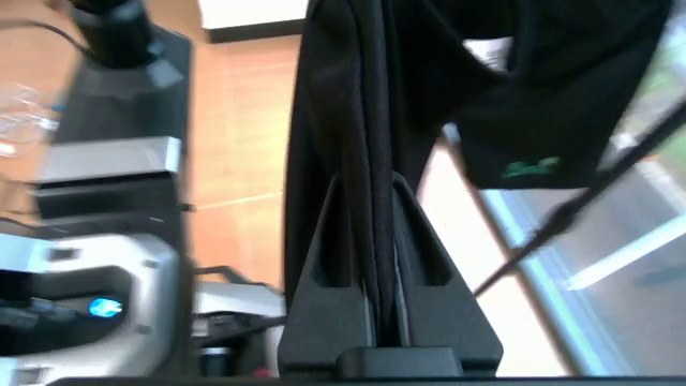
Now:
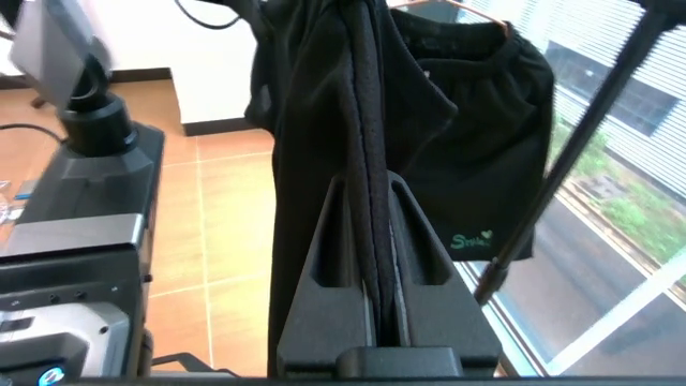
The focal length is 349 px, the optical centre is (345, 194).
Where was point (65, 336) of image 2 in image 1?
[113, 268]
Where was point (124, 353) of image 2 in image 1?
[173, 287]
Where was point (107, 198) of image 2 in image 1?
[138, 119]
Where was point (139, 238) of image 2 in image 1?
[176, 164]
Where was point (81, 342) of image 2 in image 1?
[130, 275]
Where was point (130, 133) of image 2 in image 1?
[152, 40]
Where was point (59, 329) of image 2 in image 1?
[106, 262]
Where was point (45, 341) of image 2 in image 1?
[94, 273]
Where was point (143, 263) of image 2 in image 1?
[180, 189]
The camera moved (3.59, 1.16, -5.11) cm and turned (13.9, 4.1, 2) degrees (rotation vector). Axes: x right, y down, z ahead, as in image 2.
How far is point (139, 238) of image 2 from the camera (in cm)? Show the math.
In image 1: (176, 164)
Lens distortion: small
Without the rotation = (176, 164) rotated by (-13.9, -4.1, -2) degrees = (142, 256)
Shift in y = 256 − 238 = 18 px
Pixels from centre = 256 − 194 = 62 px
Depth = (focal length × move down − pixels from centre × move ahead) ÷ shift = (349 × 1.16 − 62 × (-5.11)) ÷ 18 = (404.84 − (-316.82)) ÷ 18 = 721.66 ÷ 18 = 40.1 cm
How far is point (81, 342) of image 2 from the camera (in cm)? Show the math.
In image 1: (130, 275)
Lens distortion: small
Without the rotation = (130, 275) rotated by (-13.9, -4.1, -2) degrees = (75, 388)
Shift in y = 388 − 342 = 46 px
Pixels from centre = 388 − 194 = 194 px
Depth = (focal length × move down − pixels from centre × move ahead) ÷ shift = (349 × 1.16 − 194 × (-5.11)) ÷ 46 = (404.84 − (-991.34)) ÷ 46 = 1396.18 ÷ 46 = 30.4 cm
